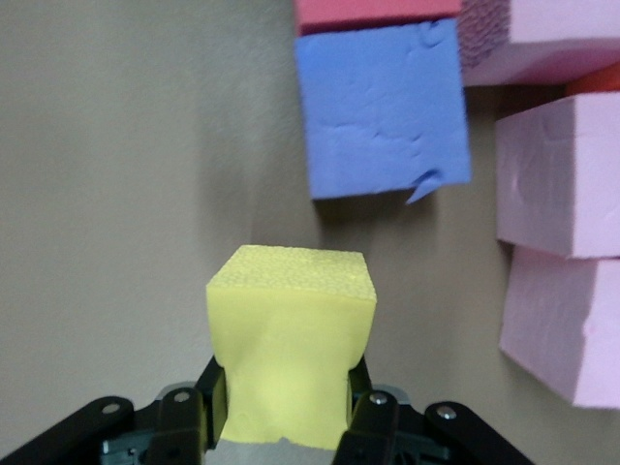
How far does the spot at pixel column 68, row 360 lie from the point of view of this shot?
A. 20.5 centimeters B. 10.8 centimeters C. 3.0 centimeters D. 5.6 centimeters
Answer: A
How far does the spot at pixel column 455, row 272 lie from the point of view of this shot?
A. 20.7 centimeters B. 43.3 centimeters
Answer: A
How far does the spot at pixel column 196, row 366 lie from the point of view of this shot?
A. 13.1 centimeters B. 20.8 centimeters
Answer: B
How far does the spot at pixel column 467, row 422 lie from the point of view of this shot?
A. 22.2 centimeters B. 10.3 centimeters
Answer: B
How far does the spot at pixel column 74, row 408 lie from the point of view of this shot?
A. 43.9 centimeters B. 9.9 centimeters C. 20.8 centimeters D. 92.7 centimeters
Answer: C
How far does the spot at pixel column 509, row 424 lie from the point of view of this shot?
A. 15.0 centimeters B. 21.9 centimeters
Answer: B
